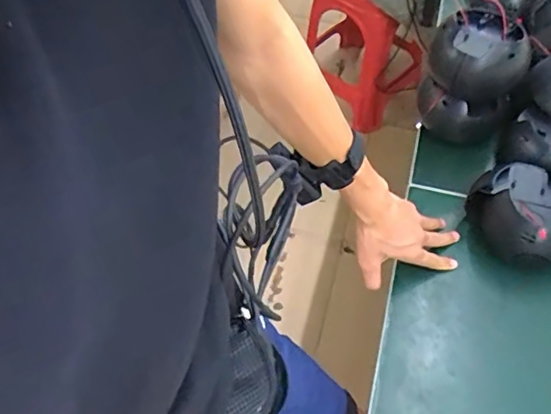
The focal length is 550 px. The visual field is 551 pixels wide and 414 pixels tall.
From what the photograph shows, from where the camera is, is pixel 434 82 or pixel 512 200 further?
pixel 434 82

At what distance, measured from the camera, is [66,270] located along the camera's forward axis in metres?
0.259

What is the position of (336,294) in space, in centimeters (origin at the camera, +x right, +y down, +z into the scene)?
(17.2, 24.4, 152.0)

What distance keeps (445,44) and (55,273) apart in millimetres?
623

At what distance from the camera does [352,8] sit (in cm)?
161.8

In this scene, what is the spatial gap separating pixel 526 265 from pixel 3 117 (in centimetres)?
63.2

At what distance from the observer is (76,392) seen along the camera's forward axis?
0.964 feet

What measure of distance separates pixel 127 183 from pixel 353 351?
128.4 centimetres

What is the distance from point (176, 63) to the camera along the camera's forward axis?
272mm

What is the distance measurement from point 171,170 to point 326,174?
0.271 metres

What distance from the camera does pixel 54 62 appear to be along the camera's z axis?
0.722 ft

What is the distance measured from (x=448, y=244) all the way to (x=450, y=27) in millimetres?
289

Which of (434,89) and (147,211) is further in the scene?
(434,89)

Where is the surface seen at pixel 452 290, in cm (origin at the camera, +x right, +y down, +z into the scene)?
(22.6, 10.7, 68.6)

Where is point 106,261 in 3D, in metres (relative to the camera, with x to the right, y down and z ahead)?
(-0.084, 0.027, 0.278)

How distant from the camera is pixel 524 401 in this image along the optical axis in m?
0.609

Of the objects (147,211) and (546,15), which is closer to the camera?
(147,211)

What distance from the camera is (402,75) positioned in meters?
1.927

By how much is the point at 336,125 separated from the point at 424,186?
0.296 metres

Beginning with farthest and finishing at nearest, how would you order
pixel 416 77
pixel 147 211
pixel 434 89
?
pixel 416 77 → pixel 434 89 → pixel 147 211

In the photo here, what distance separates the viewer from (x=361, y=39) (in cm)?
164.2

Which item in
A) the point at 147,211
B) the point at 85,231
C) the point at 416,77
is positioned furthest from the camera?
the point at 416,77

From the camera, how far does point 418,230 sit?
64.2 cm
